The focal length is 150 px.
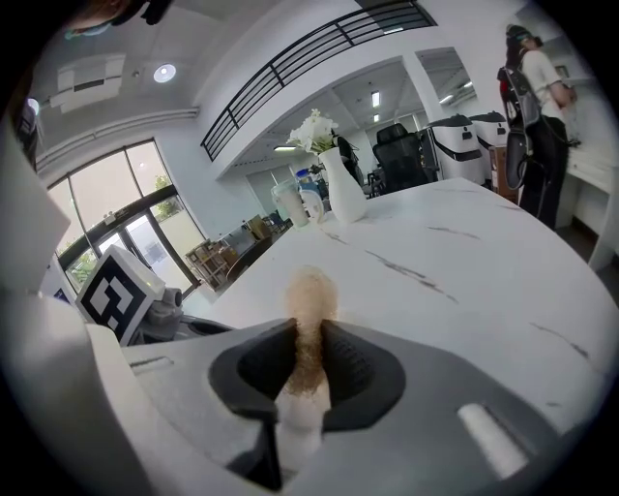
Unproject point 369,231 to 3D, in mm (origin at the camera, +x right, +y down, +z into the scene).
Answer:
(132, -37, 312)

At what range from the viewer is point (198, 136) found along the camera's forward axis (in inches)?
125.22

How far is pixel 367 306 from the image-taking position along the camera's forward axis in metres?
0.159

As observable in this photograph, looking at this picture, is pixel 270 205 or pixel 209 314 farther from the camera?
pixel 270 205

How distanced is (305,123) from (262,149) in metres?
4.614

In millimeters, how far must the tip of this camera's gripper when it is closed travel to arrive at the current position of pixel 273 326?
26

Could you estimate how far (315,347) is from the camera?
0.314 feet

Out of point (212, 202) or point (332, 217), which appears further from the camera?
point (212, 202)

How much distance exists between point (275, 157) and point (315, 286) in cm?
596.2

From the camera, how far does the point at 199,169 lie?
3309 mm

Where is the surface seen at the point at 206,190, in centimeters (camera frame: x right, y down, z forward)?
(-298.0, -163.2, 347.9)

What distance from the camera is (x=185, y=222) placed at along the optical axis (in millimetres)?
3217

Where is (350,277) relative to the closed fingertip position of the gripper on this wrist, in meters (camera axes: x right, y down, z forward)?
(0.067, -0.008, 0.109)

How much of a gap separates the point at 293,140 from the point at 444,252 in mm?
381

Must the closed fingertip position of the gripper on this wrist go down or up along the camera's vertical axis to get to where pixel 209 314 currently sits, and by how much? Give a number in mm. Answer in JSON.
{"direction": "down", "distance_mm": 111}

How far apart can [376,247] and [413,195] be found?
11.16 inches

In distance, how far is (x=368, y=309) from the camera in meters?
0.155

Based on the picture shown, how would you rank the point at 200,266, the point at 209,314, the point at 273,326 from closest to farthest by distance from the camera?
1. the point at 273,326
2. the point at 209,314
3. the point at 200,266

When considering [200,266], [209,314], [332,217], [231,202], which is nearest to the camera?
[209,314]

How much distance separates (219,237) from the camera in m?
3.692

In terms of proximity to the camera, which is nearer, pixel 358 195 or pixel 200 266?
pixel 358 195

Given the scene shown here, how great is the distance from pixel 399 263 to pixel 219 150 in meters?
5.003

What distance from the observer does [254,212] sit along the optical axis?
4689 millimetres

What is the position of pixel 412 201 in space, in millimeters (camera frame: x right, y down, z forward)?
(281, -129, 347)

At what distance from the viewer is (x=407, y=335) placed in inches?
4.30

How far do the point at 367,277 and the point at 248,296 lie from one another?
24.7 cm

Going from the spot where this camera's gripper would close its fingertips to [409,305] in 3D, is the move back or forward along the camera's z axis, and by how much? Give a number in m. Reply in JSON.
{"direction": "forward", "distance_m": 0.027}
